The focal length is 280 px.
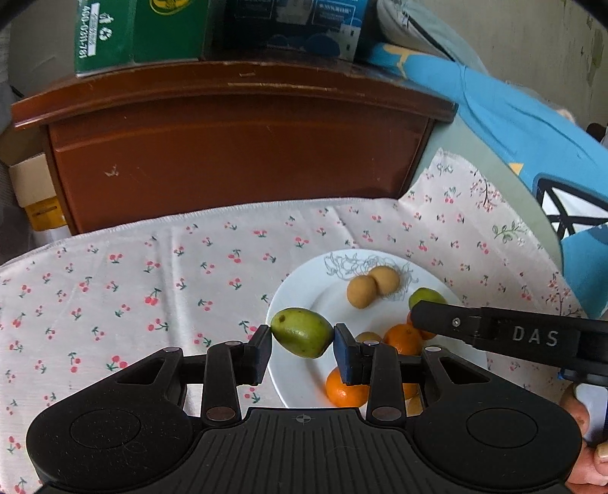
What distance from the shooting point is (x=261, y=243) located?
0.938ft

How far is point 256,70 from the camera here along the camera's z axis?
0.632 feet

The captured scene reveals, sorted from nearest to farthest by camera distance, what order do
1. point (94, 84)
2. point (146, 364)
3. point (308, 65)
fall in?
point (146, 364) < point (94, 84) < point (308, 65)

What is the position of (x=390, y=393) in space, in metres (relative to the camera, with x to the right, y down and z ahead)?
(0.024, 0.036, 0.069)

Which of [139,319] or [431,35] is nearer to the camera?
[139,319]

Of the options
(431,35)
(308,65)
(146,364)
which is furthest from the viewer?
(431,35)

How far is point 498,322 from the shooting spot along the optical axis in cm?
10.3

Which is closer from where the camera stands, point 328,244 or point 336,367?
point 336,367

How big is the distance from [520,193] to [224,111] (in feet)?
1.048

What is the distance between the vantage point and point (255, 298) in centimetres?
24.0

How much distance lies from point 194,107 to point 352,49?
323 millimetres

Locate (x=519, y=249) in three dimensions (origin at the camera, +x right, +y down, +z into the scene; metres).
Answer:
(0.240, -0.015, 0.252)

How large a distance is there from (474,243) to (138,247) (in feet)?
1.252

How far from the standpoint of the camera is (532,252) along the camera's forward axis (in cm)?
23.6

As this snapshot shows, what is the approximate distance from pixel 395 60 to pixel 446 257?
1.082ft

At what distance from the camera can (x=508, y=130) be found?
0.237m

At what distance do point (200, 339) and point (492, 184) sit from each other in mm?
345

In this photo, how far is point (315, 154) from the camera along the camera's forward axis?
11.78 inches

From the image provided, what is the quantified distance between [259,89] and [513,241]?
30.5 centimetres

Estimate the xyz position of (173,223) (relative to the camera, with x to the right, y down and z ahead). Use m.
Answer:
(-0.140, -0.041, 0.277)

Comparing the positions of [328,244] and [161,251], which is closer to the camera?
[161,251]

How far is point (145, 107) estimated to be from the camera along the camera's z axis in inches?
7.39

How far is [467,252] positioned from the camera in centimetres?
31.9
